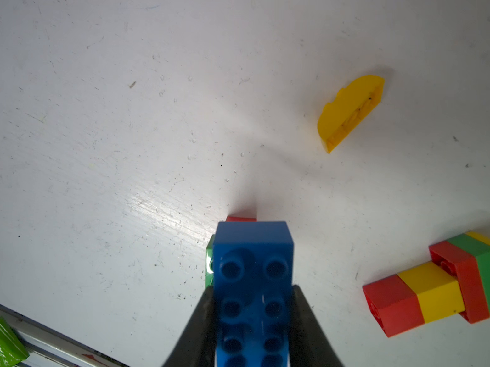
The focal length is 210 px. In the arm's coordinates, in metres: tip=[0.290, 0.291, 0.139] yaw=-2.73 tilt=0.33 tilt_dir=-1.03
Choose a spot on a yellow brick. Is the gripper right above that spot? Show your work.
Yellow brick: at (435, 287)
Going straight down, the gripper lands at: (254, 296)
Offset right in the image ≈ 0.167 m
Offset up in the image ≈ -0.060 m, ignoring height (the point only appears above the landing spot because of the viewpoint)
Image right, in the arm's axes = (cos(yaw), sin(yaw)) = (cos(-2.73), sin(-2.73)) = (-0.916, -0.400)
Image up, in the arm's axes = (-sin(yaw), cos(yaw)) = (0.400, -0.916)
Move = offset right * image right + offset up * image up = 0.167 * (-0.916, -0.400) + (-0.060) * (0.400, -0.916) = (-0.177, -0.012) m
Target = tip + move = (0.290, 0.291) + (-0.177, -0.012) = (0.113, 0.279) m
Distance to move = sqrt((-0.177)^2 + (-0.012)^2) = 0.177 m
Lined up (within 0.02 m)? 0.177 >= 0.02, so no
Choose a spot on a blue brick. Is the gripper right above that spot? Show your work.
Blue brick: at (253, 249)
Going straight down, the gripper lands at: (254, 296)
Offset right in the image ≈ 0.000 m
Offset up in the image ≈ 0.027 m
Image right, in the arm's axes = (cos(yaw), sin(yaw)) = (cos(-2.73), sin(-2.73)) = (-0.916, -0.400)
Image up, in the arm's axes = (-sin(yaw), cos(yaw)) = (0.400, -0.916)
Move = offset right * image right + offset up * image up = 0.000 * (-0.916, -0.400) + 0.027 * (0.400, -0.916) = (0.011, -0.025) m
Target = tip + move = (0.290, 0.291) + (0.011, -0.025) = (0.301, 0.266) m
Distance to move = sqrt(0.011^2 + (-0.025)^2) = 0.027 m
Lined up (within 0.02 m)? 0.027 >= 0.02, so no
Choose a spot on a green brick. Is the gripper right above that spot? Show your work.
Green brick: at (484, 252)
Going straight down, the gripper lands at: (254, 296)
Offset right in the image ≈ 0.207 m
Offset up in the image ≈ -0.027 m, ignoring height (the point only appears above the landing spot because of the viewpoint)
Image right, in the arm's axes = (cos(yaw), sin(yaw)) = (cos(-2.73), sin(-2.73)) = (-0.916, -0.400)
Image up, in the arm's axes = (-sin(yaw), cos(yaw)) = (0.400, -0.916)
Move = offset right * image right + offset up * image up = 0.207 * (-0.916, -0.400) + (-0.027) * (0.400, -0.916) = (-0.200, -0.058) m
Target = tip + move = (0.290, 0.291) + (-0.200, -0.058) = (0.090, 0.233) m
Distance to move = sqrt((-0.200)^2 + (-0.058)^2) = 0.208 m
Lined up (within 0.02 m)? 0.208 >= 0.02, so no
